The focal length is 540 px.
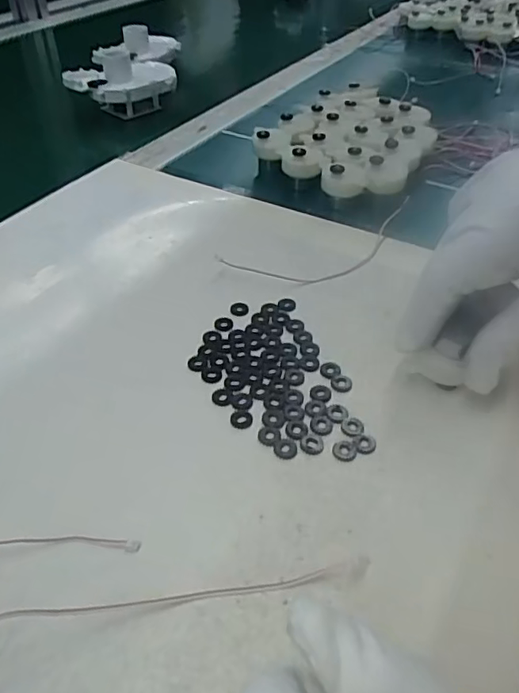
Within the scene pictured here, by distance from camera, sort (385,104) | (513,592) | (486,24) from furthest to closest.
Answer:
(486,24), (385,104), (513,592)

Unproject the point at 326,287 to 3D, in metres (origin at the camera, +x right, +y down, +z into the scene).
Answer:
(0.042, -0.036, 0.333)

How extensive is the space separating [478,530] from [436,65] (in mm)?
600

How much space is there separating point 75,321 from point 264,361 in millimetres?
136

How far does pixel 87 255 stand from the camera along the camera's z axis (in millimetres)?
380

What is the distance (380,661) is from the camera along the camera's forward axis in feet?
0.486

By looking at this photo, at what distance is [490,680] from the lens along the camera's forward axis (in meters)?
0.180

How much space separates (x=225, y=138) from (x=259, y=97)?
0.108m

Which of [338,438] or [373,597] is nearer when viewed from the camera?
[373,597]

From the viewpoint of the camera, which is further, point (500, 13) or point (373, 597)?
point (500, 13)

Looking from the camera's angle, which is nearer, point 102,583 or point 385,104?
point 102,583

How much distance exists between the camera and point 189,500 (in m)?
0.228

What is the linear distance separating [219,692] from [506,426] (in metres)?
0.167

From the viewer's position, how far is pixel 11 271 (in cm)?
35.4

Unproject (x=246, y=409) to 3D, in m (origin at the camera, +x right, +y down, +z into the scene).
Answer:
(-0.007, 0.031, 0.264)

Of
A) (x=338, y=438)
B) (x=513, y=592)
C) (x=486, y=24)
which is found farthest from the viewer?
(x=486, y=24)

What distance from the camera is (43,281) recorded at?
359 mm

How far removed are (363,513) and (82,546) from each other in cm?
11.4

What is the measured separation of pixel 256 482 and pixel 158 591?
5.9 centimetres

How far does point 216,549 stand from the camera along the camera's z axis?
0.702 ft

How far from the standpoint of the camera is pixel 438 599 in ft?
0.652

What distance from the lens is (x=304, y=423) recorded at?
0.846 feet

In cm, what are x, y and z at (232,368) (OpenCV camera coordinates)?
(-1.4, 1.2, 28.5)
